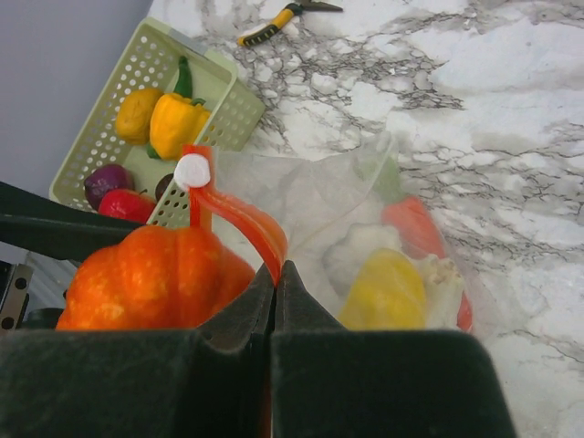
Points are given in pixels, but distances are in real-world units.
How far does the point at <258, 293> sit from the point at <350, 211>? Answer in a sentence.
=> The actual distance between the point at <350, 211> and the point at <258, 293> is close to 27.9 centimetres.
Depth order question: does the point at <62, 66> come after the point at <258, 293> going away from the camera? Write 1 for yes and 0 for no.
=> 1
Checking: how far is the point at <543, 132> from my camera right now? Answer in a sentence.
=> The camera depth at the point at <543, 132> is 32.7 centimetres.
Depth of the point at <551, 133> from the viewer? Answer in a sentence.
=> From the lens, the point at <551, 133> is about 32.4 centimetres away.
How far does the camera sit from the point at <138, 37>? Answer in a sentence.
=> Seen from the camera, the point at <138, 37> lies at a depth of 48.5 centimetres.
Say the depth of the point at <350, 211>. Answer in a sentence.
=> The photo places the point at <350, 211> at a depth of 37.3 centimetres.
What distance is the point at <548, 420> from the camera at? Answer in a sentence.
=> The distance between the camera and the point at <548, 420> comes out to 29.6 centimetres.
How far are the point at <138, 37> and the point at <548, 420> from each other? Answer in a sentence.
=> A string stretched from the point at <138, 37> to the point at <548, 420> would measure 62.5 centimetres.
